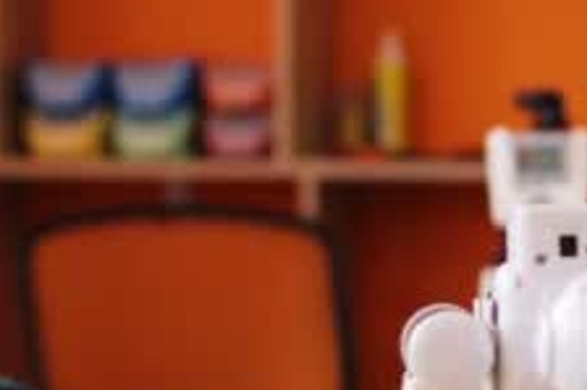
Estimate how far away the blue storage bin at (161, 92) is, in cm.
468.2
